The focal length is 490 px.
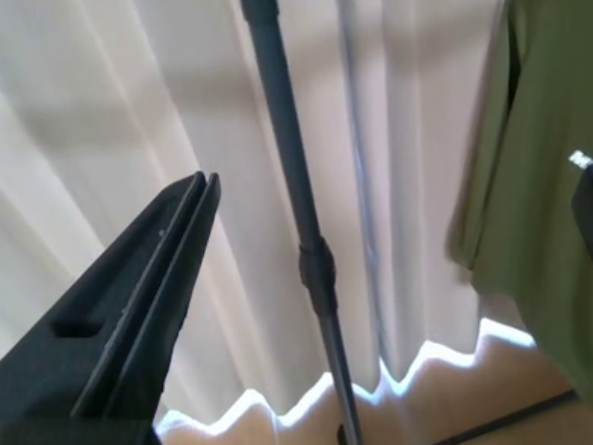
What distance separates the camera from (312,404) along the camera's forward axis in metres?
1.070

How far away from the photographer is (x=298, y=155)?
380 mm

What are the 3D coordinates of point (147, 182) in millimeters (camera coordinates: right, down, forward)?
(-176, -49, 614)

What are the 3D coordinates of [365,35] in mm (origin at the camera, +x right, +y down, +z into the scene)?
(75, -201, 513)

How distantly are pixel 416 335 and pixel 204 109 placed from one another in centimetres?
62.1

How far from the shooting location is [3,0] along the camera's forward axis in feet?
1.504

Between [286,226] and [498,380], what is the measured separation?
67.5 cm

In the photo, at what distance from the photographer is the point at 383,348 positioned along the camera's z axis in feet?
3.124

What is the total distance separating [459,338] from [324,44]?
71.8 cm

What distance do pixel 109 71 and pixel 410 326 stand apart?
668 millimetres

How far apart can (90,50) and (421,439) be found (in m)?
0.936

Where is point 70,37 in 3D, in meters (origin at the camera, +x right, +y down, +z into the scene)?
(-0.212, -0.177, 0.486)

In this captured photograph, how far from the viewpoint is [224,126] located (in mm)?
572

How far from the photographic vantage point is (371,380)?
101.0 centimetres

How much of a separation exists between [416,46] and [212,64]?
0.225m

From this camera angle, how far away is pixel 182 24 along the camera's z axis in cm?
48.8

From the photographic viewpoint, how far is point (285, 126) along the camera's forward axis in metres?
0.362

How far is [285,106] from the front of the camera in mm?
350
